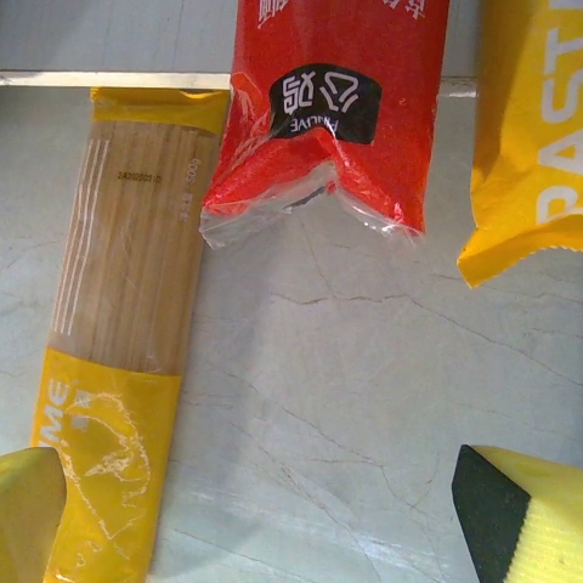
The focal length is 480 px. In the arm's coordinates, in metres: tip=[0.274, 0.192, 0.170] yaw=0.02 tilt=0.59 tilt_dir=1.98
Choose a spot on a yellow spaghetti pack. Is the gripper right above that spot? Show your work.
Yellow spaghetti pack: at (558, 181)
Going straight down, the gripper lands at: (335, 383)
Error right in the image: about 0.072 m
Error up in the image: about 0.068 m
Image right, in the arm's axes = (cos(yaw), sin(yaw)) = (cos(0.02), sin(0.02)) = (1.000, 0.020)
Image up, in the arm's axes = (-sin(yaw), cos(yaw)) = (-0.020, 1.000)
Move = error right * image right + error up * image up = 0.072 * (1.000, 0.020) + 0.068 * (-0.020, 1.000) = (0.071, 0.069) m
Target = tip + move = (0.274, 0.192) + (0.071, 0.069) = (0.345, 0.261) m
Distance to move = sqrt(0.071^2 + 0.069^2) = 0.099 m
Lined up (within 0.02 m)? 0.099 >= 0.02, so no
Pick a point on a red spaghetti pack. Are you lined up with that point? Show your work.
Red spaghetti pack: at (334, 81)
Going straight down, the gripper lands at: (335, 383)
Error right in the image: about 0.013 m
Error up in the image: about 0.101 m
Image right, in the arm's axes = (cos(yaw), sin(yaw)) = (cos(0.02), sin(0.02)) = (1.000, 0.020)
Image up, in the arm's axes = (-sin(yaw), cos(yaw)) = (-0.020, 1.000)
Move = error right * image right + error up * image up = 0.013 * (1.000, 0.020) + 0.101 * (-0.020, 1.000) = (0.011, 0.101) m
Target = tip + move = (0.274, 0.192) + (0.011, 0.101) = (0.285, 0.293) m
Distance to move = sqrt(0.011^2 + 0.101^2) = 0.102 m
Lined up (within 0.02 m)? 0.102 >= 0.02, so no
